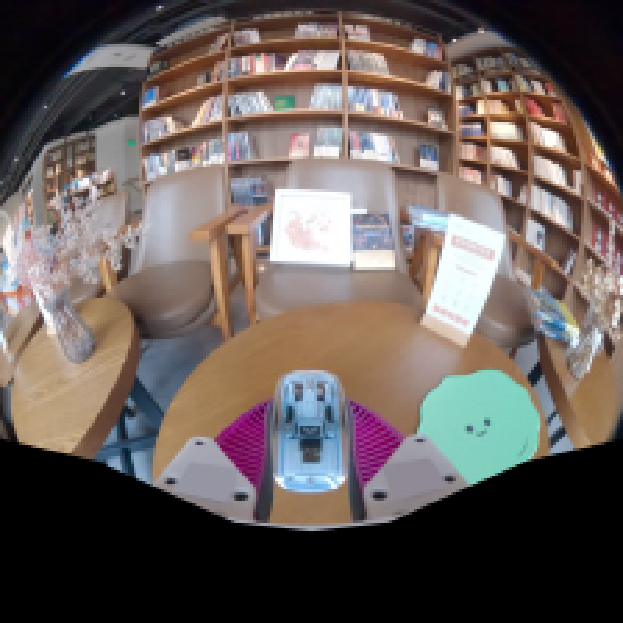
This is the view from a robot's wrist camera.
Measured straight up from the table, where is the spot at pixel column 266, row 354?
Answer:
0.000 metres
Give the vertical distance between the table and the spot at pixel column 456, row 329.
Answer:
0.020 metres
